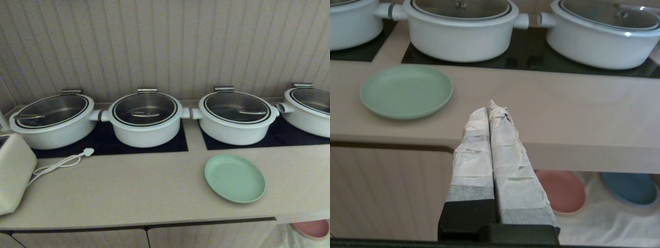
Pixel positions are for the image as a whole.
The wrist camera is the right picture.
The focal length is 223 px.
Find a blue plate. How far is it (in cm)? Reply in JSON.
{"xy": [629, 188], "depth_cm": 83.8}
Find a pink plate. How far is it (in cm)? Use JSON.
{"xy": [561, 191], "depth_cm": 81.9}
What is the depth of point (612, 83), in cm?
59.8
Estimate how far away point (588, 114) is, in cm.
49.7
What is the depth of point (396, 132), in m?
0.422
